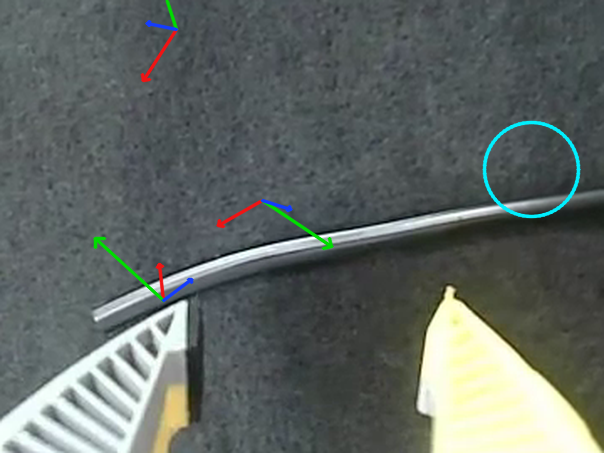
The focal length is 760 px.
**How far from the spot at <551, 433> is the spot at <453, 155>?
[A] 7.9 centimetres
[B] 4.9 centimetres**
A

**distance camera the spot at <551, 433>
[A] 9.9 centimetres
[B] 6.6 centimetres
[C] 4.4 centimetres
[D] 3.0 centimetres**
A

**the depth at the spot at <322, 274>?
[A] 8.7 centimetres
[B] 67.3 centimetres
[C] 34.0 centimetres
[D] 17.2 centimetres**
D

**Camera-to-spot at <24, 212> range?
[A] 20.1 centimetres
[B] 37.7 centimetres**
A

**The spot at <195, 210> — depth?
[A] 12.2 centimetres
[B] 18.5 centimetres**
B

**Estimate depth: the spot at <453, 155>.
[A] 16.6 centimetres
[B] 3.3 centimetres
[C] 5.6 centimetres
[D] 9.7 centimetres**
A

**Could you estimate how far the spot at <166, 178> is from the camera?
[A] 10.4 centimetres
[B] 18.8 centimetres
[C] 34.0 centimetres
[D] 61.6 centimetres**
B

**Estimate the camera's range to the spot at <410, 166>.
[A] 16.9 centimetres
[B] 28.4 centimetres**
A

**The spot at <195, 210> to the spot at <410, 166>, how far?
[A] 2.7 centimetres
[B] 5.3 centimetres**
B

